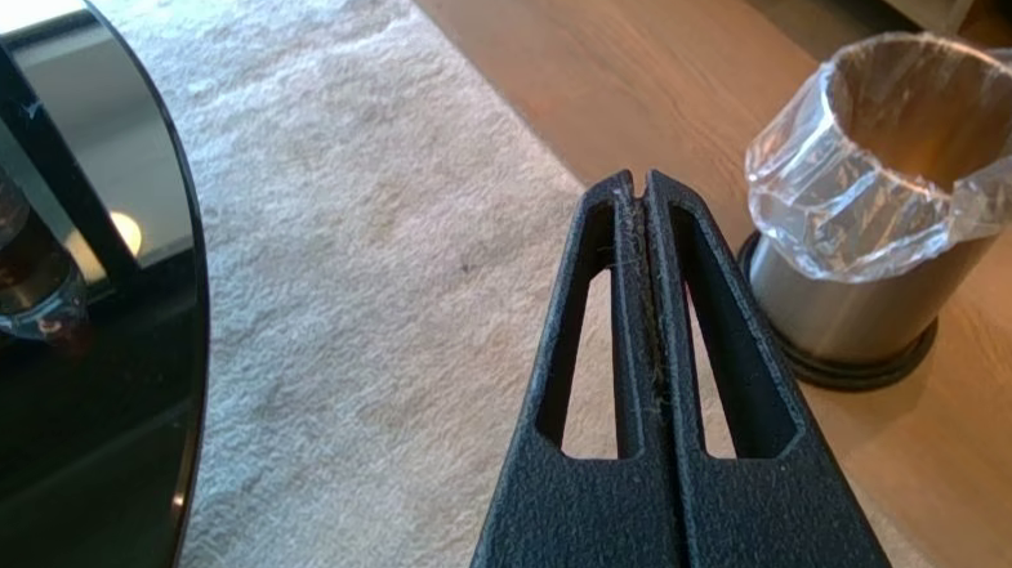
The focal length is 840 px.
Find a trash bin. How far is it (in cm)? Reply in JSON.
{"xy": [918, 147], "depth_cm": 83.4}
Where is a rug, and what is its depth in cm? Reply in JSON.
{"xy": [386, 192], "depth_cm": 102.0}
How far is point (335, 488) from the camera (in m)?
0.803
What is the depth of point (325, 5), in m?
1.217
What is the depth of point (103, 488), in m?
0.351
